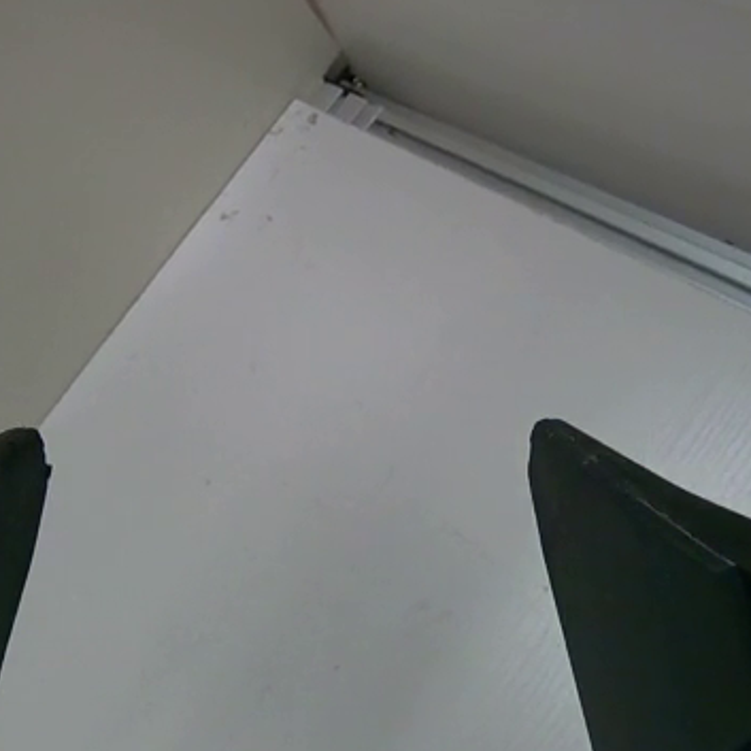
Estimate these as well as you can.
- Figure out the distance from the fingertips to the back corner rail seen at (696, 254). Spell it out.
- fifteen inches
